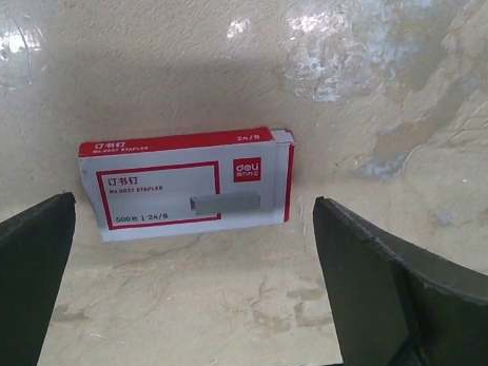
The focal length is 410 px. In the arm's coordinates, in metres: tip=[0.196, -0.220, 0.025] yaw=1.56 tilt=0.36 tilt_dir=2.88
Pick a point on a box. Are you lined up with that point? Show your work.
Box: pixel (196, 183)
Going straight down, the gripper lands at: (193, 199)
Error right in the picture ~ 0.001 m
Error up in the picture ~ 0.007 m
Picture right, in the arm's axes = (cos(yaw), sin(yaw)) = (cos(1.56), sin(1.56)) = (0.011, 1.000)
Picture up, in the arm's axes = (-sin(yaw), cos(yaw)) = (-1.000, 0.011)
Move = error right * picture right + error up * picture up = 0.001 * (0.011, 1.000) + 0.007 * (-1.000, 0.011) = (-0.007, 0.001) m
New position = tip + move = (0.196, -0.220) + (-0.007, 0.001) = (0.189, -0.219) m
Length of the move = sqrt((-0.007)**2 + 0.001**2) = 0.007 m
Lined up (within 0.02 m)? 0.007 < 0.02, so yes
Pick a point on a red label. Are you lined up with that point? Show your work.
Red label: pixel (248, 167)
Going straight down, the gripper lands at: (193, 199)
Error right in the picture ~ 0.020 m
Error up in the picture ~ 0.013 m
Picture right, in the arm's axes = (cos(yaw), sin(yaw)) = (cos(1.56), sin(1.56)) = (0.011, 1.000)
Picture up, in the arm's axes = (-sin(yaw), cos(yaw)) = (-1.000, 0.011)
Move = error right * picture right + error up * picture up = 0.020 * (0.011, 1.000) + 0.013 * (-1.000, 0.011) = (-0.013, 0.020) m
New position = tip + move = (0.196, -0.220) + (-0.013, 0.020) = (0.183, -0.200) m
Length of the move = sqrt((-0.013)**2 + 0.020**2) = 0.024 m
Lined up (within 0.02 m)? 0.024 >= 0.02, so no
